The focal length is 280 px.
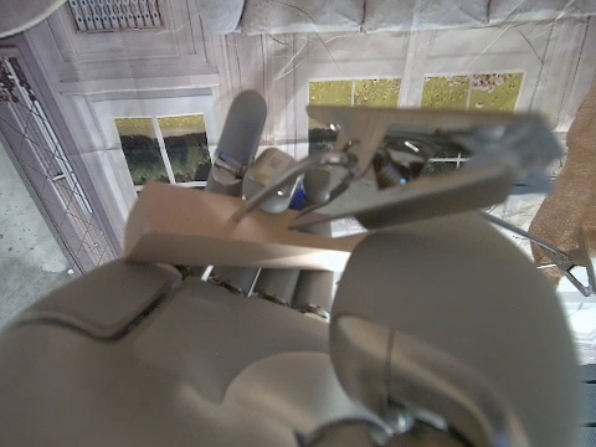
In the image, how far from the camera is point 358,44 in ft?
1.481

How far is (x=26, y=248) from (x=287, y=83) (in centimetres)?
70.0

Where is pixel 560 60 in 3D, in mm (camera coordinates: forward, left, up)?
(464, -409, 235)

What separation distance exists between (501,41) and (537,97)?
10.7 centimetres

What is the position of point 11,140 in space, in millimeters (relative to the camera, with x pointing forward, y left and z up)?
(466, 508, 135)

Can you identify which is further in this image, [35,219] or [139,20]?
[35,219]

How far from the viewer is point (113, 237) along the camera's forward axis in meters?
0.603

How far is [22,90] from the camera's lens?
43.2 centimetres

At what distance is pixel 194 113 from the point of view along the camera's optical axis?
19.40 inches

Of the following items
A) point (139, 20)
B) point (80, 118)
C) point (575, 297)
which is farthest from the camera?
point (575, 297)

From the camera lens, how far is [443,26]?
0.447 metres

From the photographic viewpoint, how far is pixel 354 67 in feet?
1.527

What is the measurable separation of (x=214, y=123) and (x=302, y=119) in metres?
0.162

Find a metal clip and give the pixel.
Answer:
(426,162)

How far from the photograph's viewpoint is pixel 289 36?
1.463 feet

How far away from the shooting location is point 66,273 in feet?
2.450

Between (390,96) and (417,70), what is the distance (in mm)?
52

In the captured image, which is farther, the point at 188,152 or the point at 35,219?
the point at 35,219
